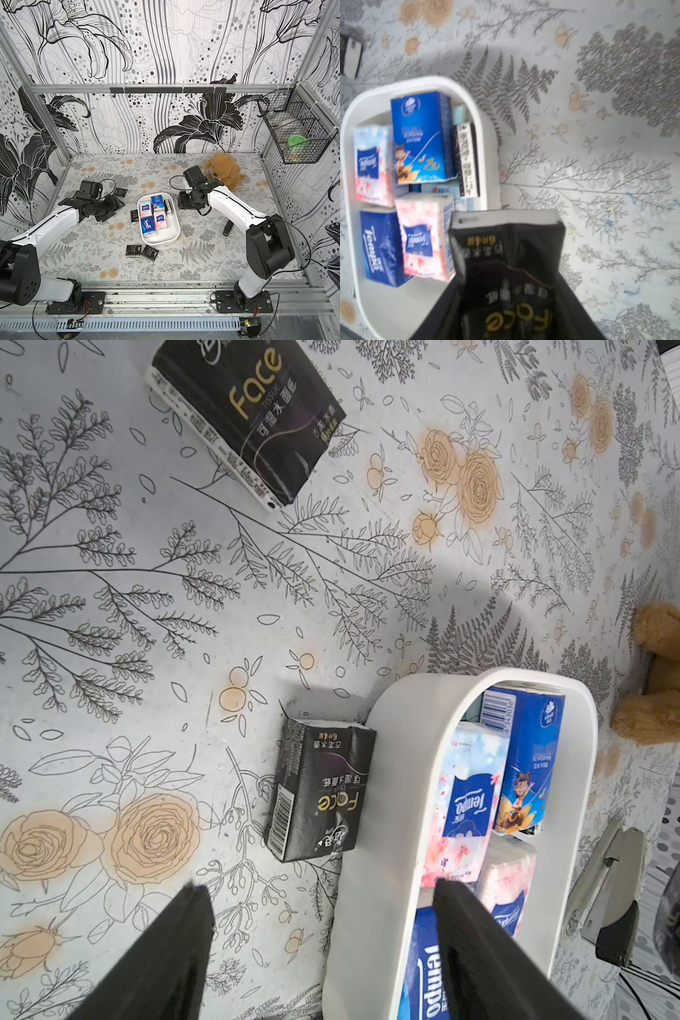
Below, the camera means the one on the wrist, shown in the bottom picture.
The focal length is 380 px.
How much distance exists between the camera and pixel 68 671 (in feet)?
0.442

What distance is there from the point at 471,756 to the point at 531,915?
157 millimetres

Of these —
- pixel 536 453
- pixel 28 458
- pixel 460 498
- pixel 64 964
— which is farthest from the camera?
pixel 536 453

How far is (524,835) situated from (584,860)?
0.278 meters

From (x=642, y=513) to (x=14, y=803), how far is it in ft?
1.816

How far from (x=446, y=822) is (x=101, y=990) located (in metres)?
0.157

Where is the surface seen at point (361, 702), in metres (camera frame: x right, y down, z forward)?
(0.012, 0.012, 0.223)

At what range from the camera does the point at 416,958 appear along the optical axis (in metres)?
0.202

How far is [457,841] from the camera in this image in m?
0.194

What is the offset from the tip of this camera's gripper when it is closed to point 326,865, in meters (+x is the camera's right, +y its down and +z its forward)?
(-0.002, 0.052, 0.131)

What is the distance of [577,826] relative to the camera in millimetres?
266

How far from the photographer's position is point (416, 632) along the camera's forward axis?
0.242 meters

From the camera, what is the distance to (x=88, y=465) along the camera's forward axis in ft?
0.426

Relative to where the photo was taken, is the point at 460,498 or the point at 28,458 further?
the point at 460,498

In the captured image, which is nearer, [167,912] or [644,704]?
[167,912]

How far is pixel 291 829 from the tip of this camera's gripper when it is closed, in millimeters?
89

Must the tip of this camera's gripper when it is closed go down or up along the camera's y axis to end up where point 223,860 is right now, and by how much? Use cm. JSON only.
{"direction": "down", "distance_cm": 3.2}

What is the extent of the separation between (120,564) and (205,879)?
138mm

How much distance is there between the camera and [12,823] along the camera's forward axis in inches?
5.14

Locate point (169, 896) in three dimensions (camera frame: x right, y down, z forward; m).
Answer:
(-0.079, 0.093, 0.170)

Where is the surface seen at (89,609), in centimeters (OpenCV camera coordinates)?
(-9.3, -2.5, 13.6)

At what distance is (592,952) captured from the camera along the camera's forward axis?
0.536 meters

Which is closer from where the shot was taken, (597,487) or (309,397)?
(309,397)

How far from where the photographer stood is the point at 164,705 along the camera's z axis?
0.515ft

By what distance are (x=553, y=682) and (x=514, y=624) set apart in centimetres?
9.6

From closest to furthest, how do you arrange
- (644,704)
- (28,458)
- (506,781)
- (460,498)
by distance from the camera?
(28,458) < (506,781) < (460,498) < (644,704)

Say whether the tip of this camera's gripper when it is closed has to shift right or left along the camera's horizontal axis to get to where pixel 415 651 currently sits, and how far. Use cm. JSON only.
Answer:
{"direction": "right", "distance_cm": 5.3}
